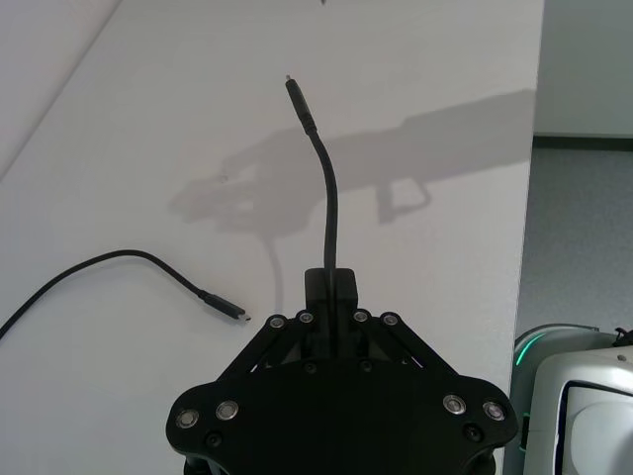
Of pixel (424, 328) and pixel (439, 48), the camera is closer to pixel (424, 328).
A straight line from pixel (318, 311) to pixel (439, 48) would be 35.8 cm long.
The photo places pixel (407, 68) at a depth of 39.1 cm.
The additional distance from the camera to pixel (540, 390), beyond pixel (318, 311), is 57.5 cm.
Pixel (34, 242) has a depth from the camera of 32.8 cm.
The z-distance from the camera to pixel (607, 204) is 119.1 cm.
